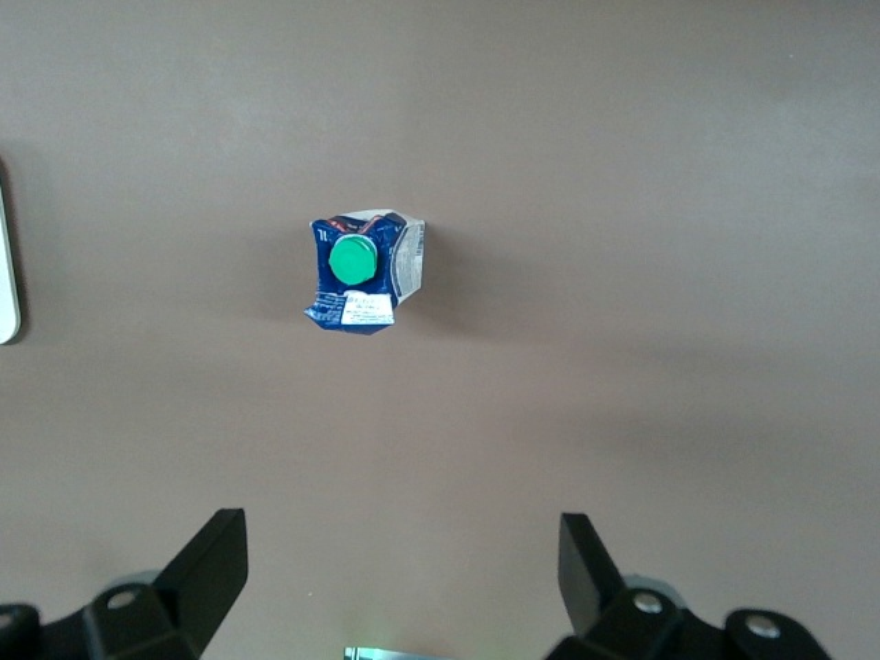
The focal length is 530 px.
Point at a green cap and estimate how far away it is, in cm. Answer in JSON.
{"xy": [352, 255], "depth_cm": 35.8}
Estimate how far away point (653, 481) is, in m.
0.601
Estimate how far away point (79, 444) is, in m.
0.626
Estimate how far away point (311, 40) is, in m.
0.509
